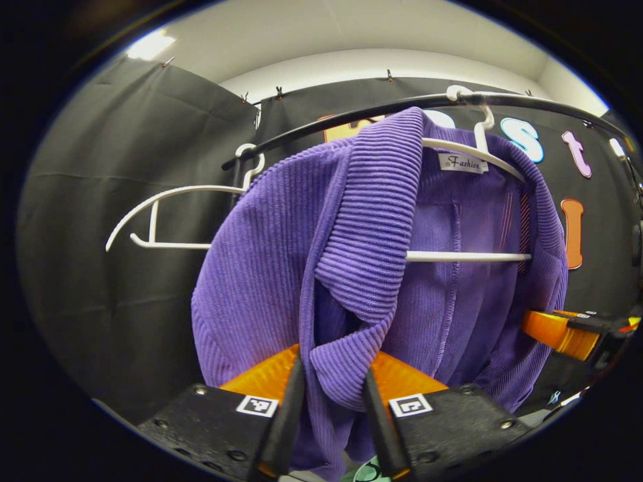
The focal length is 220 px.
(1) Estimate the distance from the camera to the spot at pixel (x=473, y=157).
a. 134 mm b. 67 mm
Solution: a
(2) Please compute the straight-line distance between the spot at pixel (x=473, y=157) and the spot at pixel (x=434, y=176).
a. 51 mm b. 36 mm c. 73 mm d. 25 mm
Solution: a
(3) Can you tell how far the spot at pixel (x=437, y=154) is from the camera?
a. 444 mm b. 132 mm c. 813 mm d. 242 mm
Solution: b
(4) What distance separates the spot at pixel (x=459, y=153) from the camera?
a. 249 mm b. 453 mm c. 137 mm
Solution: c
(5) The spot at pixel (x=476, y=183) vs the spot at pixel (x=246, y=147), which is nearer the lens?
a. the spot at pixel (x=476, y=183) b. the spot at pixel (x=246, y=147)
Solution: a
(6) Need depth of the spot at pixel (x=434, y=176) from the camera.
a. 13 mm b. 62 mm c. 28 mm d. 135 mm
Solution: d
